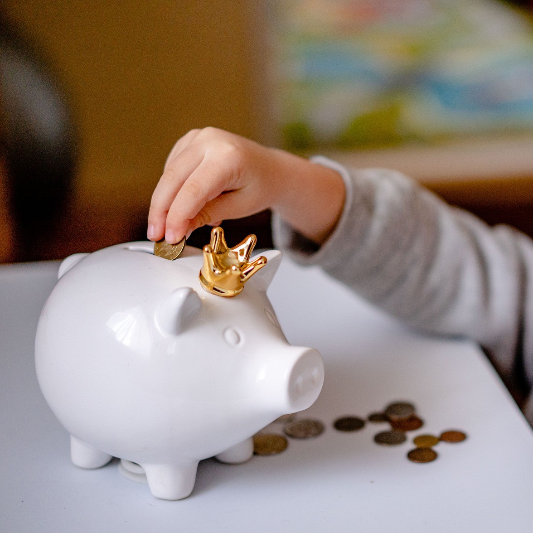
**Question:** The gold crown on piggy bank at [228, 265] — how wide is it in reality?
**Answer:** 37 mm

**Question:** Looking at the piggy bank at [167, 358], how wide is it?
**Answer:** 133 mm

